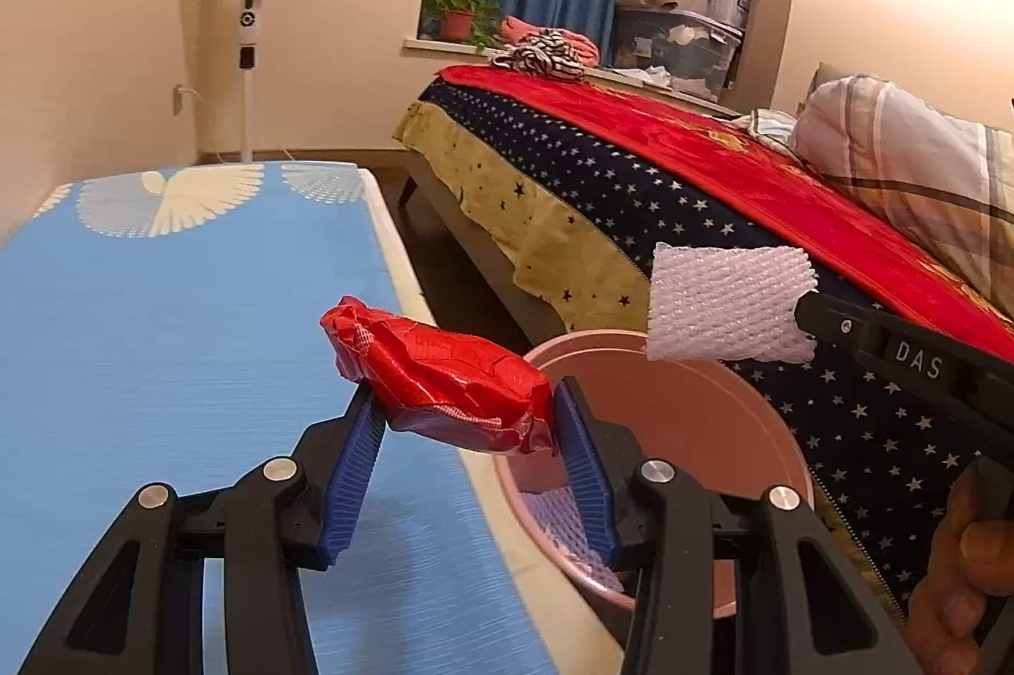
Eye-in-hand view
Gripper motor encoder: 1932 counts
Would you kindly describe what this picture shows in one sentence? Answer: In a bedroom, a black gripper with blue pads holds a crumpled red item near a pink bin, between a blue-covered surface and a bed, while a second gripper on the right holds a piece of white netted foam.
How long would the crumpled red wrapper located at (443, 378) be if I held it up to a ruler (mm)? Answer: 58 millimetres
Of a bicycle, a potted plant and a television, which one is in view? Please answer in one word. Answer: Plant
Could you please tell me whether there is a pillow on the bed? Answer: Yes, there is a pillow on the bed.
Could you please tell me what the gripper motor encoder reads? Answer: The gripper motor encoder reads 1932 counts.
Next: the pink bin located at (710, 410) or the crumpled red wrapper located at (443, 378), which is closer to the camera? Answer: The crumpled red wrapper
